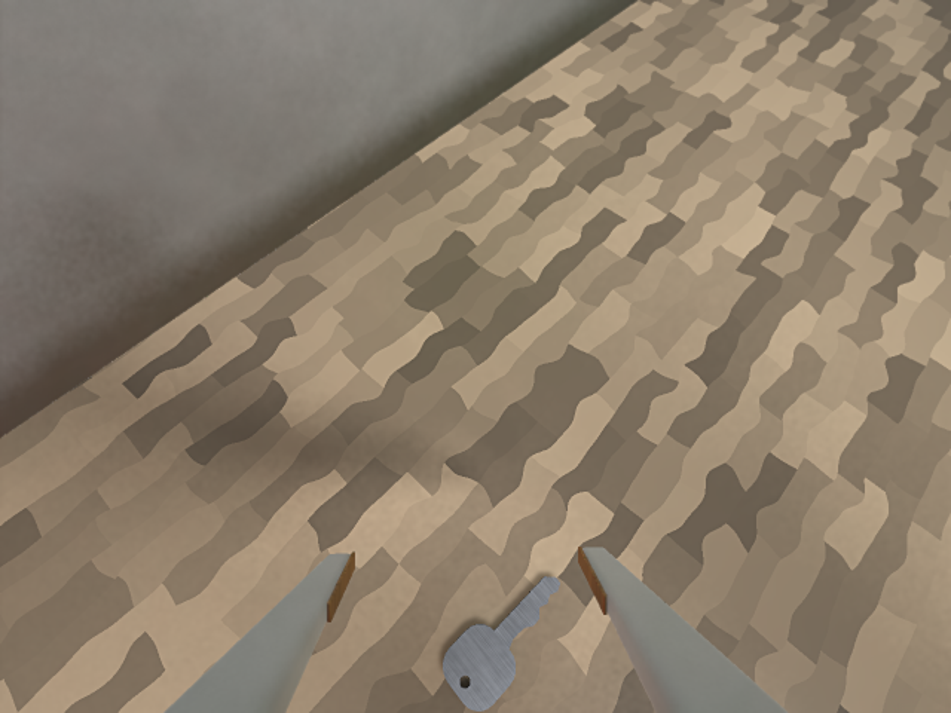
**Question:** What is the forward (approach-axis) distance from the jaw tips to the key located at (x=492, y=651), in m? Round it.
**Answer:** Approximately 0.03 m.

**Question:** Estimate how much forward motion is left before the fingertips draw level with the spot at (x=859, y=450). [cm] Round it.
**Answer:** Approximately 7 cm.

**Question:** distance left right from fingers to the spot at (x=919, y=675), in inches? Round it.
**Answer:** Right: 7 in.

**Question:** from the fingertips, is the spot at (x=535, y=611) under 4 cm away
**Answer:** No.

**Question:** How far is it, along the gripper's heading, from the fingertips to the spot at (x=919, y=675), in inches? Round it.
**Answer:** Approximately 1 in.

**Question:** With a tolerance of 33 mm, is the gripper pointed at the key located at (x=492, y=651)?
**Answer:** No.

